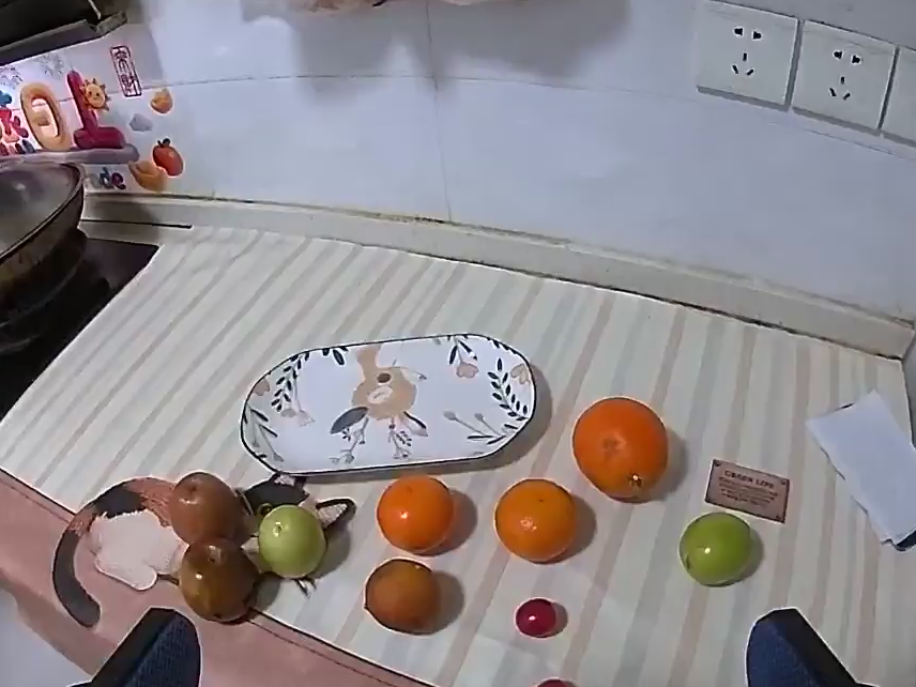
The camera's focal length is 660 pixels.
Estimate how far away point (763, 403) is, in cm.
60.7
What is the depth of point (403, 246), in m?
0.801
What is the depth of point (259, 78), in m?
0.687
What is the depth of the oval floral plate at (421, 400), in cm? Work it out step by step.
Real size: about 28.1 cm
Edges: (242, 416), (537, 390)
Size in pixels = sqrt((537 - 242)^2 + (416 - 390)^2) = 296 px
Depth = focal length * real size / size in pixels = 660 * 28.1 / 296 = 62.7 cm
